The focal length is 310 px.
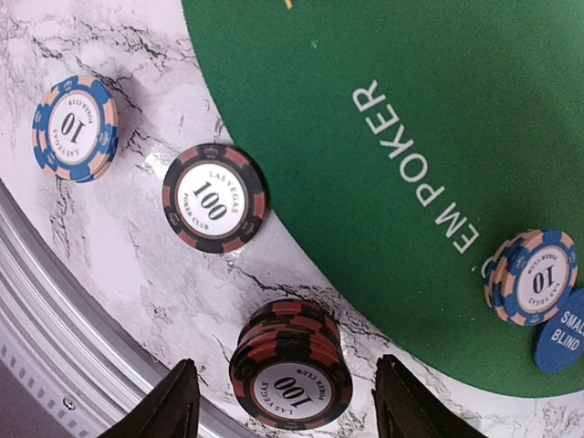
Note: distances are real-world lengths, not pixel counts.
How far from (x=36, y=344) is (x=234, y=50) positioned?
20.3 centimetres

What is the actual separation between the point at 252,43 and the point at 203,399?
0.519 ft

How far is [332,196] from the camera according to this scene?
0.106 m

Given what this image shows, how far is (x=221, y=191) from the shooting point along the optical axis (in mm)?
107

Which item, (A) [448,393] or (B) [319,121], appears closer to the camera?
(B) [319,121]

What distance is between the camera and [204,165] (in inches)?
4.17

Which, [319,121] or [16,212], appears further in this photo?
[16,212]

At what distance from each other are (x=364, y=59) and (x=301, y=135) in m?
0.035

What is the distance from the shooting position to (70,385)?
14.8 centimetres

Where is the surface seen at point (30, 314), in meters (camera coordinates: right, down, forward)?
(-0.153, 0.059, 0.141)

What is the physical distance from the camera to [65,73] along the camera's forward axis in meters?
0.108

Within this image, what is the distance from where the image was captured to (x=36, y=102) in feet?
0.367

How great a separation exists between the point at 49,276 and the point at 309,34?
0.167 m

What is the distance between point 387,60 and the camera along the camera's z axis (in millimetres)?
95

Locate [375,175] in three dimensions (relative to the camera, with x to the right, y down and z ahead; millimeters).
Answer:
(31, -14, 103)

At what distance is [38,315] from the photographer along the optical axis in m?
0.140

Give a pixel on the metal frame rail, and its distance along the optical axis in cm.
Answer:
(55, 302), 13.5 cm

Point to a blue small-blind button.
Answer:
[561,331]
